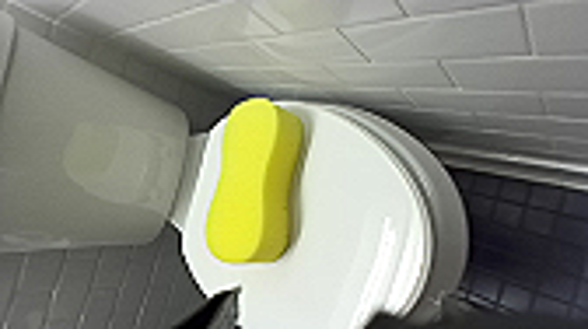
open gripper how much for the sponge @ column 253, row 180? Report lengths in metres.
Around 0.104 metres.
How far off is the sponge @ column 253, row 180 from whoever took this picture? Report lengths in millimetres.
Around 424 millimetres.
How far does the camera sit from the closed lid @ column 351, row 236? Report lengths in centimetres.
Around 37.5 centimetres.
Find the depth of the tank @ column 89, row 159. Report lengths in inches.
Around 22.4 inches.
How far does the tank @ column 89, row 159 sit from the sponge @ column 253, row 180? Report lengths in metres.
Around 0.356 metres.
